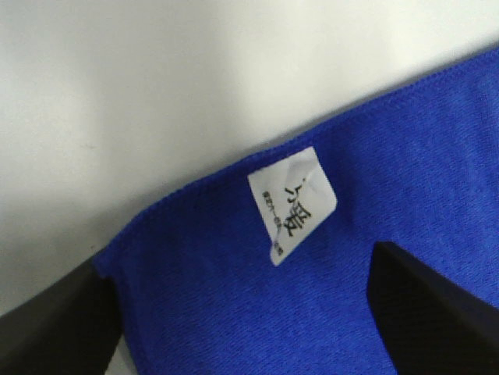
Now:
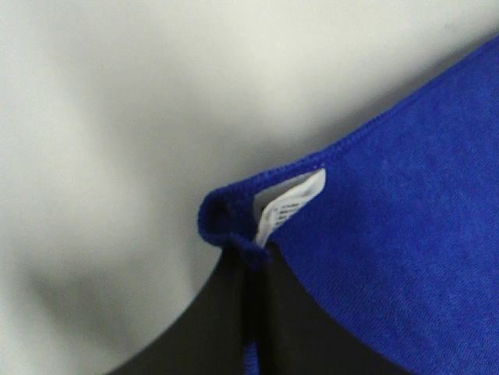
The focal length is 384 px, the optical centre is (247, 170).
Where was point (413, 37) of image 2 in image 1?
out of view
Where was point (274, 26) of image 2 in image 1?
out of view
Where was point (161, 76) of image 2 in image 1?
out of view
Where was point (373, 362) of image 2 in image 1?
on the gripper
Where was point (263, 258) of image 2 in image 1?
on the gripper
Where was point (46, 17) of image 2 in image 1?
out of view
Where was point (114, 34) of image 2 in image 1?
out of view
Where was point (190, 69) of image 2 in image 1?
out of view
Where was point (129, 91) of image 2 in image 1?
out of view
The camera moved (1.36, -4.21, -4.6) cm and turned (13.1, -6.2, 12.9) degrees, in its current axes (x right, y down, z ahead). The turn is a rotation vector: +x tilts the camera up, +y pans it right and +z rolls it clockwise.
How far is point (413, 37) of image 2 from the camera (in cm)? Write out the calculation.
In image 1: out of view, so can't triangulate
Depth by eye ≈ 20.1 cm
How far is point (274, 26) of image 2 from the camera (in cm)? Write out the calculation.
In image 1: out of view, so can't triangulate
Depth by eye ≈ 18.7 cm
